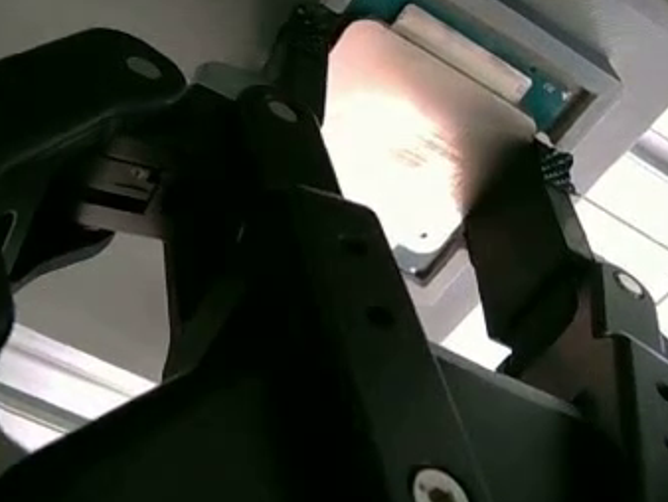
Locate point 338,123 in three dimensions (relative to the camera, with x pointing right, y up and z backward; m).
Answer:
(0.001, 0.024, -0.144)

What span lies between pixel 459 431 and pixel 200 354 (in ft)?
0.113

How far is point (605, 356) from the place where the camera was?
99 millimetres

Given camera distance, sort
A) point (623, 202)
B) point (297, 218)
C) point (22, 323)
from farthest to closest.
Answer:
point (22, 323) > point (623, 202) > point (297, 218)

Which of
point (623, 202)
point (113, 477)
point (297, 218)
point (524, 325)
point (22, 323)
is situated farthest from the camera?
point (22, 323)

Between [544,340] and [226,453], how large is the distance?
0.233 ft

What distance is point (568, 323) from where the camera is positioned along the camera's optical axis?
0.403 ft

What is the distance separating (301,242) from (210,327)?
0.018 metres

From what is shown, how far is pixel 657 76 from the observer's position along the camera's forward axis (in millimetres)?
154

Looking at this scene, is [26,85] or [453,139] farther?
[453,139]

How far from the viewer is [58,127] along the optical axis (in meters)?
0.090

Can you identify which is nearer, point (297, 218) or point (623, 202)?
point (297, 218)

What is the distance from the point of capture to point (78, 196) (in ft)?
0.334

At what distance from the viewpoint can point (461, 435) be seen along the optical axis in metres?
0.072

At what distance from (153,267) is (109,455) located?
0.422 ft

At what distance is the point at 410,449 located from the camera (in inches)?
2.67

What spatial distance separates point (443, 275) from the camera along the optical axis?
17.0cm

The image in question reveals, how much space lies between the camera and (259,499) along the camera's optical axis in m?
0.068

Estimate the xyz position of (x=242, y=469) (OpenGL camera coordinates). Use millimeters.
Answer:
(-8, -19, -69)

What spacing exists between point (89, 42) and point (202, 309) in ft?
0.130

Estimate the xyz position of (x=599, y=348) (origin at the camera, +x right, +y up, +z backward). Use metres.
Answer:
(0.034, -0.013, -0.102)

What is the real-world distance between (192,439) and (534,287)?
77mm

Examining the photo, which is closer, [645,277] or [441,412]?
[441,412]
